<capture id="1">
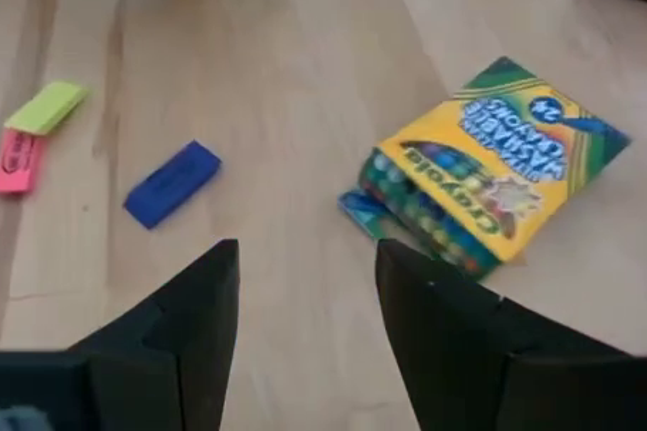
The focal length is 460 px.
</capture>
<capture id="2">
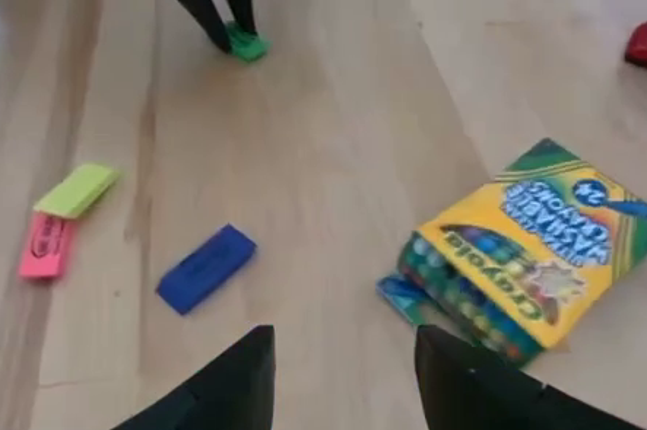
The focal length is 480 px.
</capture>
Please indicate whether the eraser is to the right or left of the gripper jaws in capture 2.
Left

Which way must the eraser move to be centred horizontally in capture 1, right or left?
Right

